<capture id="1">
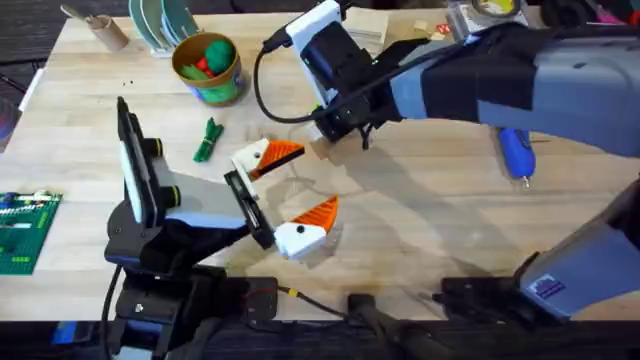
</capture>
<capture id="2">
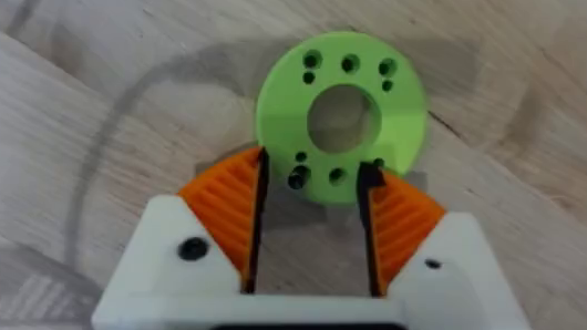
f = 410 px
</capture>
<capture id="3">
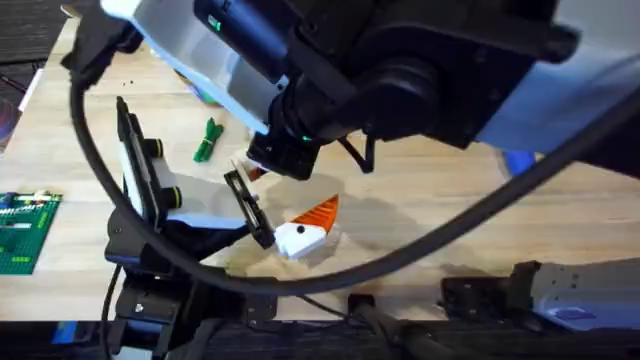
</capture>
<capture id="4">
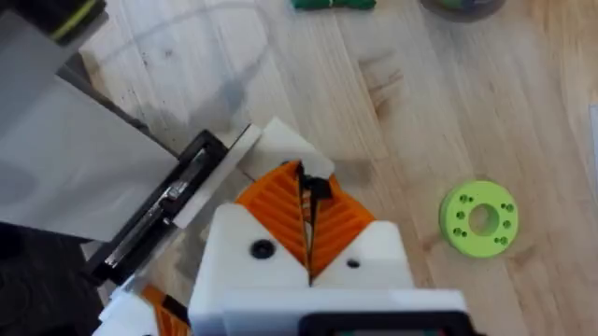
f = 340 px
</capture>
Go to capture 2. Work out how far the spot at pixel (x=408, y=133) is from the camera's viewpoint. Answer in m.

The z-distance from the camera to the spot at pixel (x=408, y=133) is 0.214 metres.

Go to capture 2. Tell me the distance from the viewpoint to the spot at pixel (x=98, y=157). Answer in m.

Relative to the camera, the spot at pixel (x=98, y=157) sits at a depth of 0.215 metres.

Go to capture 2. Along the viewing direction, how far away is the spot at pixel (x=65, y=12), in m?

The spot at pixel (x=65, y=12) lies at roughly 0.202 metres from the camera.

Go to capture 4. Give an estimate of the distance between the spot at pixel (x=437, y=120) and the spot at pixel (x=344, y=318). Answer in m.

Between the spot at pixel (x=437, y=120) and the spot at pixel (x=344, y=318), the distance is 0.360 metres.

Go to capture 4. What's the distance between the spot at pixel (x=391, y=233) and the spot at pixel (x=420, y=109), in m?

The vector from the spot at pixel (x=391, y=233) to the spot at pixel (x=420, y=109) has a length of 0.302 metres.

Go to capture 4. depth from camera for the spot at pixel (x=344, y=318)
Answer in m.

The estimated depth of the spot at pixel (x=344, y=318) from the camera is 0.091 metres.

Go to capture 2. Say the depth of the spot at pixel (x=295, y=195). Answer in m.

The spot at pixel (x=295, y=195) has a depth from the camera of 0.226 metres.

